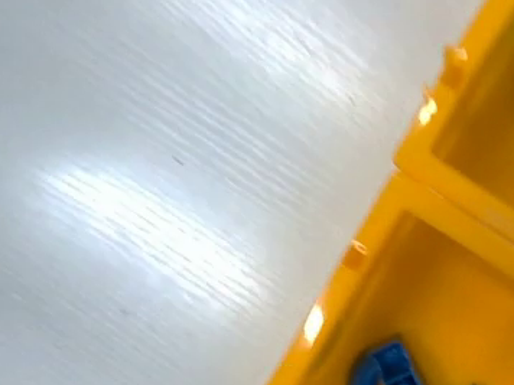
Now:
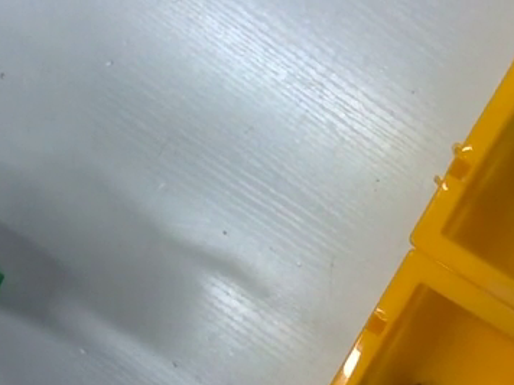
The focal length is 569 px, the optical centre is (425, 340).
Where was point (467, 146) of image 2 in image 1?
[461, 50]
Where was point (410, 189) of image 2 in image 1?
[390, 113]
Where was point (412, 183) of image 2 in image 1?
[392, 106]
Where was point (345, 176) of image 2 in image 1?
[316, 97]
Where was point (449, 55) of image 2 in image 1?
out of view
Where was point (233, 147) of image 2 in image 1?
[185, 60]
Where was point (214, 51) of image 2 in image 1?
out of view
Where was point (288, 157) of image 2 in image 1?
[249, 73]
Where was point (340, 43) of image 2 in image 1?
out of view
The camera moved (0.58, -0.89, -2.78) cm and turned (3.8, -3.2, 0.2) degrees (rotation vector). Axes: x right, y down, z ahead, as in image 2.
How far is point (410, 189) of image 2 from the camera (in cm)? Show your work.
In image 1: (390, 113)
Lens distortion: small
Without the rotation = (390, 113) rotated by (-3.8, 3.2, -0.2) degrees = (422, 156)
Disparity in y = 156 - 189 = -33 px
Pixels from centre = 156 - 340 = -184 px
Depth = (focal length * move down - pixels from centre * move ahead) / disparity = (569 * (-0.89) - (-184) * (-2.78)) / (-33) = (-506.41 - 511.52) / (-33) = -1017.93 / (-33) = 30.8 cm
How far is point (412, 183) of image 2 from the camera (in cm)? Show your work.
In image 1: (392, 106)
Lens distortion: small
Without the rotation = (392, 106) rotated by (-3.8, 3.2, -0.2) degrees = (424, 149)
Disparity in y = 149 - 183 = -34 px
Pixels from centre = 149 - 340 = -191 px
Depth = (focal length * move down - pixels from centre * move ahead) / disparity = (569 * (-0.89) - (-191) * (-2.78)) / (-34) = (-506.41 - 530.98) / (-34) = -1037.39 / (-34) = 30.5 cm
